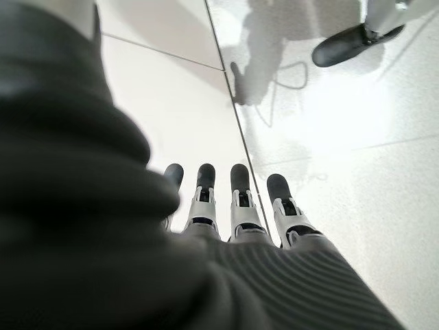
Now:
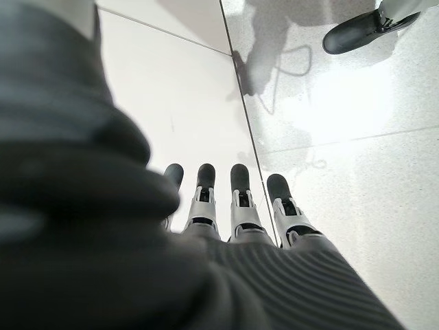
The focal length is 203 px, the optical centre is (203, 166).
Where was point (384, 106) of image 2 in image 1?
[376, 117]
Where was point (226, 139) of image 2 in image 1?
[218, 151]
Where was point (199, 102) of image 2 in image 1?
[189, 114]
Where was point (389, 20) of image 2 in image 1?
[375, 33]
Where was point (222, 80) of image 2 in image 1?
[213, 93]
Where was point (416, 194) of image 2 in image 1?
[414, 206]
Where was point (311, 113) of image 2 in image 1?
[304, 125]
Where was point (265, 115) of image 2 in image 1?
[260, 128]
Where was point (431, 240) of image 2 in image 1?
[434, 252]
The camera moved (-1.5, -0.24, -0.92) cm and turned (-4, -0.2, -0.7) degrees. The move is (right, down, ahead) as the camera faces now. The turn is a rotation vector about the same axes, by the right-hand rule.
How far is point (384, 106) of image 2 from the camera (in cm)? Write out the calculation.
Match in image 1: (376, 117)
Lens distortion: small
Corrected for the turn = (376, 117) rotated by (4, 0.2, 0.7) degrees = (381, 104)
Parallax in x = 381 − 384 = -3 px, too small to triangulate
Depth by eye ≈ 50.7 cm
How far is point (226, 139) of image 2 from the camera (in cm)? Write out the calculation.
Match in image 1: (218, 151)
Lens distortion: small
Corrected for the turn = (218, 151) rotated by (4, 0.2, 0.7) degrees = (219, 137)
Parallax in x = 219 − 226 = -7 px, too small to triangulate
Depth by eye ≈ 44.1 cm
